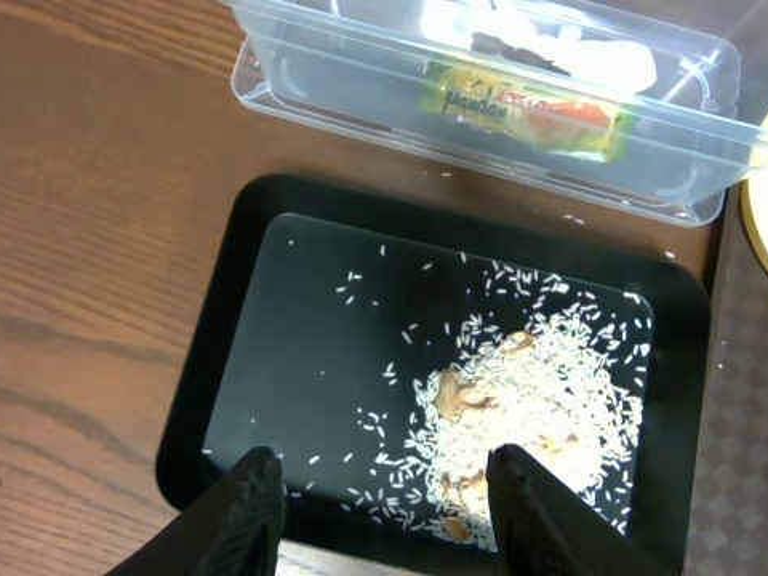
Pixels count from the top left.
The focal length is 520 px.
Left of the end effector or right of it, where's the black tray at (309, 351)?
left

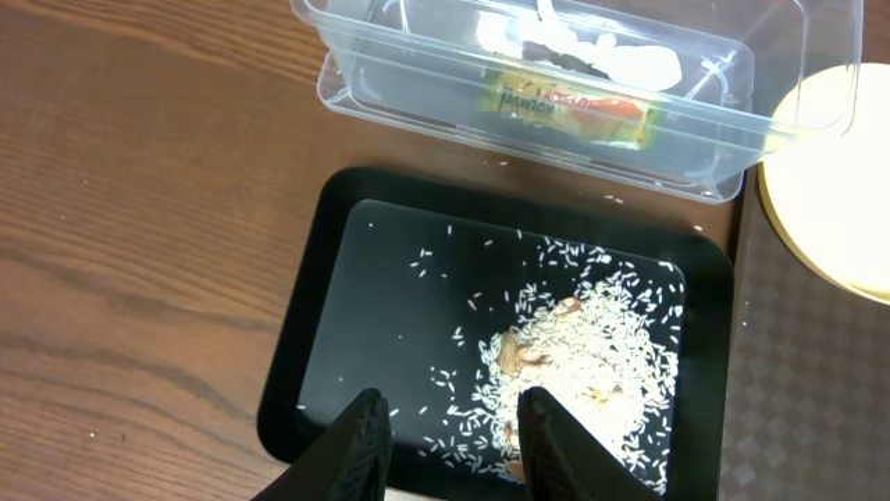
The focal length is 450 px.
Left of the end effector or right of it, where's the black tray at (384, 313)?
left

